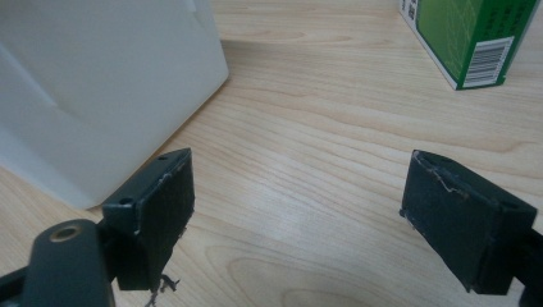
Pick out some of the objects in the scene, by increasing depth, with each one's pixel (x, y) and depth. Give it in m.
1. white plastic container: [90, 91]; 0.145 m
2. green box: [474, 44]; 0.160 m

